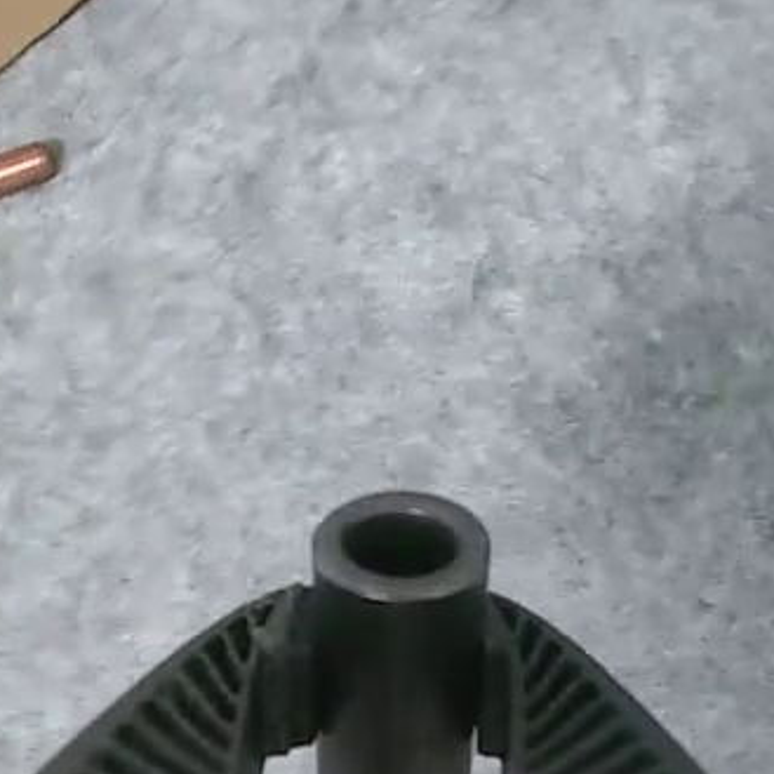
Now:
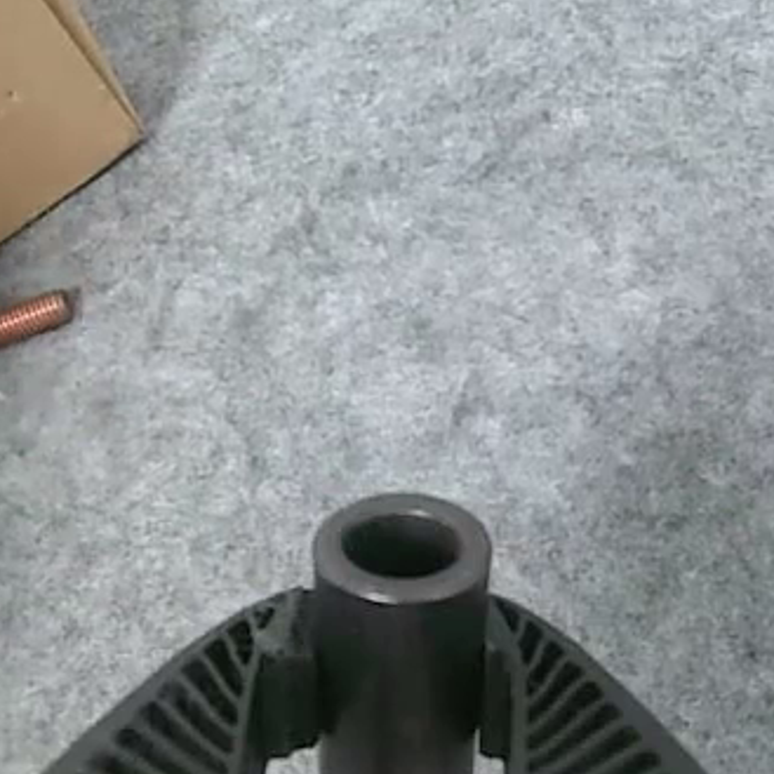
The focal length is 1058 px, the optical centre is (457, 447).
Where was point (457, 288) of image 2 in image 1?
[474, 144]
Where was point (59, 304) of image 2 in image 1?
[42, 158]
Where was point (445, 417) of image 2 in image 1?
[465, 290]
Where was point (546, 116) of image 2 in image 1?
out of view
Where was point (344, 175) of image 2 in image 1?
[345, 11]
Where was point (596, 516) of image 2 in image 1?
[623, 395]
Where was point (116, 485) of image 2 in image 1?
[121, 367]
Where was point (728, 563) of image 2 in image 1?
[758, 443]
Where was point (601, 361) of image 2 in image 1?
[629, 226]
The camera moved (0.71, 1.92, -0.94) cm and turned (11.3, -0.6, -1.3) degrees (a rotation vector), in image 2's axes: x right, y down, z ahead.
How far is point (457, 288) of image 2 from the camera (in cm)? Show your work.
In image 1: (474, 144)
Lens distortion: small
Without the rotation = (474, 144) rotated by (-11.3, 0.6, 1.3) degrees = (489, 361)
Parallax in y = 361 - 288 = 73 px
Pixels from centre = 361 - 447 = -86 px
Depth = (focal length * move down - pixels from centre * move ahead) / parallax = (1058 * 1.92 - (-86) * (-0.94)) / 73 = (2031.36 - 80.84) / 73 = 1950.52 / 73 = 26.7 cm
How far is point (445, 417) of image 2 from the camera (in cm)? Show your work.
In image 1: (465, 290)
Lens distortion: small
Without the rotation = (465, 290) rotated by (-11.3, 0.6, 1.3) degrees = (477, 500)
Parallax in y = 500 - 417 = 83 px
Pixels from centre = 500 - 447 = 53 px
Depth = (focal length * move down - pixels from centre * move ahead) / parallax = (1058 * 1.92 - 53 * (-0.94)) / 83 = (2031.36 - (-49.82)) / 83 = 2081.18 / 83 = 25.1 cm
